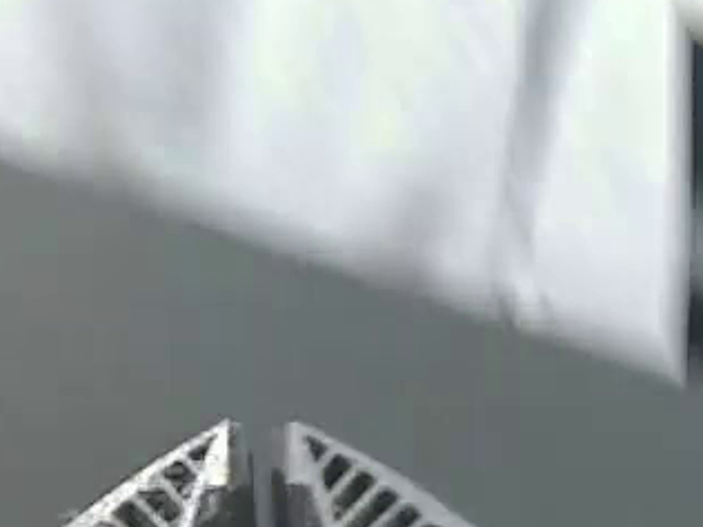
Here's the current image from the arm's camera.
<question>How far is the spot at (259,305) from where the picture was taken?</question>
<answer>45.3 cm</answer>
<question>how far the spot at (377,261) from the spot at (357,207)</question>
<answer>5.2 cm</answer>
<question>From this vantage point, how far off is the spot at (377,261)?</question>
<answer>51.3 cm</answer>
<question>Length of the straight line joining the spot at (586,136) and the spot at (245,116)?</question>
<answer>18.0 cm</answer>
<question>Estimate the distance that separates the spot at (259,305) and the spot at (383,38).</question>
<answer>15.9 cm</answer>
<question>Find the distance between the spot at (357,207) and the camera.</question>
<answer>55.5 cm</answer>
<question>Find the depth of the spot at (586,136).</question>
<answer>51.5 cm</answer>
